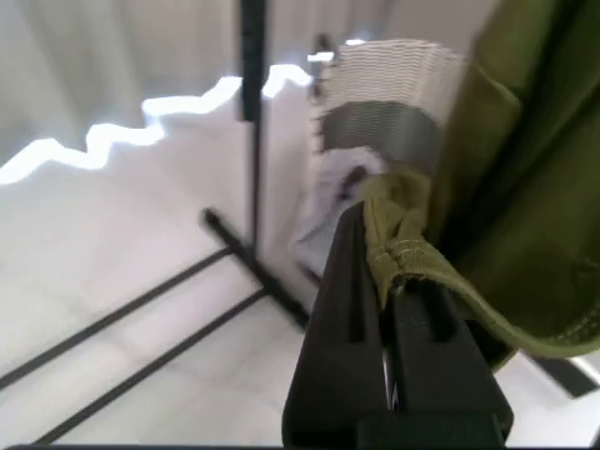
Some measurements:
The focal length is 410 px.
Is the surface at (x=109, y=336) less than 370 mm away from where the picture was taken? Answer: No.
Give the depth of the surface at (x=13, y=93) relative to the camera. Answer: 102.1 cm.
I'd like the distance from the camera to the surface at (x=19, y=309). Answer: 89.7 cm.
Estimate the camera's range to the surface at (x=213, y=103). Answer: 139.7 cm.
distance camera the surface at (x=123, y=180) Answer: 115.2 cm.
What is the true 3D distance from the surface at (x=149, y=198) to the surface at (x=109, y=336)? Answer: 39.2 cm.
